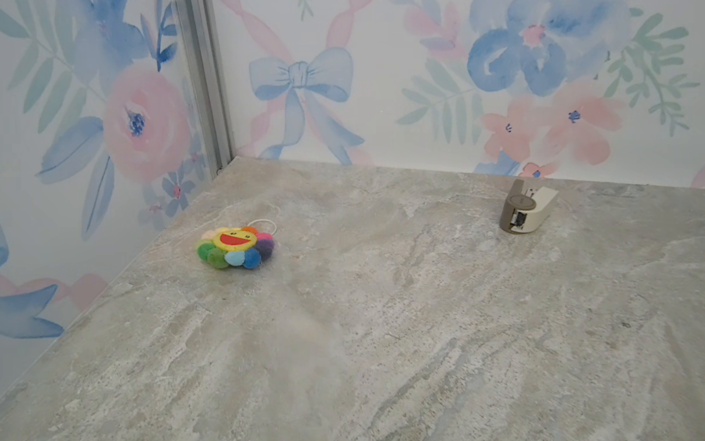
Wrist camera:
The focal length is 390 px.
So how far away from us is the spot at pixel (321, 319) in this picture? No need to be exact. Along the camera's viewing axis, the spot at pixel (321, 319) is 30 centimetres out.
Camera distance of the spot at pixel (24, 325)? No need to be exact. The spot at pixel (24, 325) sits 30 centimetres from the camera.
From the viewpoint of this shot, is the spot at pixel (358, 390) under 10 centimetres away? no
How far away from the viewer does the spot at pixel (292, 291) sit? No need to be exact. Looking through the camera, the spot at pixel (292, 291) is about 32 centimetres away.
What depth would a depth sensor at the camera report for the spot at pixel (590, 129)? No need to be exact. The camera is separated from the spot at pixel (590, 129) by 49 centimetres.
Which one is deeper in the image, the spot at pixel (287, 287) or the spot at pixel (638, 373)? Of the spot at pixel (638, 373) and the spot at pixel (287, 287), the one sitting further away is the spot at pixel (287, 287).
